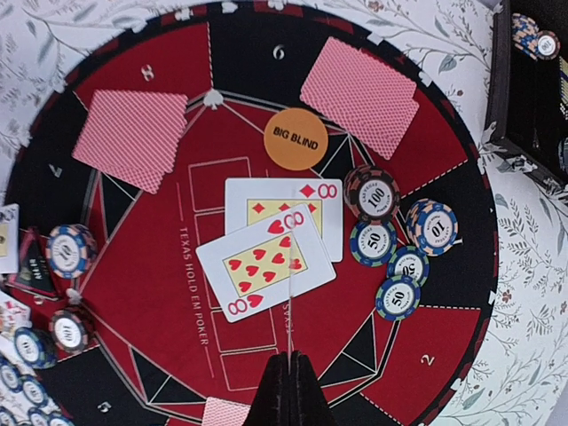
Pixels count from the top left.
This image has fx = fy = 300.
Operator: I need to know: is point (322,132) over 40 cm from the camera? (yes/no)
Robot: no
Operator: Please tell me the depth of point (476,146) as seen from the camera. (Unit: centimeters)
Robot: 24.1 cm.
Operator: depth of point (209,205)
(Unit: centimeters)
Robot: 21.9 cm or so.
